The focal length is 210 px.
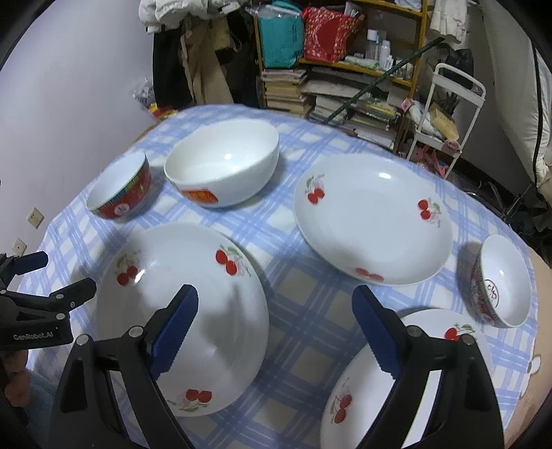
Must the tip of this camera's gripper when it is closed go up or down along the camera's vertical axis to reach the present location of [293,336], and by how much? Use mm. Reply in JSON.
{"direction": "down", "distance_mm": 56}

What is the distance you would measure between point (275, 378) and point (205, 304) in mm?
94

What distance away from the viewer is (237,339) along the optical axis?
0.539ft

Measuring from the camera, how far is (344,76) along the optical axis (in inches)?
27.21

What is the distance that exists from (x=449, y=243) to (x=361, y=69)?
785mm

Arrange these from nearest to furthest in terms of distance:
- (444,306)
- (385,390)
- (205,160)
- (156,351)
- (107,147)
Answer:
(156,351) → (385,390) → (444,306) → (205,160) → (107,147)

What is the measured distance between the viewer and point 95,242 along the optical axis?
230 mm

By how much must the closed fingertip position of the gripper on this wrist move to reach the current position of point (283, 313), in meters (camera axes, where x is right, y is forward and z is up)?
(0.006, 0.049, -0.038)

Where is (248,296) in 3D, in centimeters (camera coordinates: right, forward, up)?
(-2.4, 17.6, -5.8)

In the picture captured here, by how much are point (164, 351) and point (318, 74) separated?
1.047 m

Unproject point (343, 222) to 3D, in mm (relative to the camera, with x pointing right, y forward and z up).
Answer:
(75, 227, 8)

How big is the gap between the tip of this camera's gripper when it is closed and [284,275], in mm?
69

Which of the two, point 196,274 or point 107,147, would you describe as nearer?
point 196,274

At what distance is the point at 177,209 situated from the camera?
0.816 ft

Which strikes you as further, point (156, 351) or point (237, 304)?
point (237, 304)

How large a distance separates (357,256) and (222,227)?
0.477 ft

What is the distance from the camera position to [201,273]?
0.659 feet

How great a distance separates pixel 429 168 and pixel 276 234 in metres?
0.892

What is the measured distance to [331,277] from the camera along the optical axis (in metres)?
0.193

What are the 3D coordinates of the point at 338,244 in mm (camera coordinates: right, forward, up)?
(65, 213, -15)

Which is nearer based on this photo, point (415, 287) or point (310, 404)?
point (310, 404)

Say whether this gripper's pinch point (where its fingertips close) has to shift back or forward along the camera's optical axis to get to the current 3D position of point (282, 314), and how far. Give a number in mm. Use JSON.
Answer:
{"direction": "forward", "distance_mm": 49}

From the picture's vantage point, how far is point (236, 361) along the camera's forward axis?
0.490 ft

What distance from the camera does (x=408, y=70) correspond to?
0.523 m

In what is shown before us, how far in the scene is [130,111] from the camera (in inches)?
32.30

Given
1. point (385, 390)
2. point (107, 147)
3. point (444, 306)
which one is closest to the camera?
point (385, 390)

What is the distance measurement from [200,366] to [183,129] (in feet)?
1.352
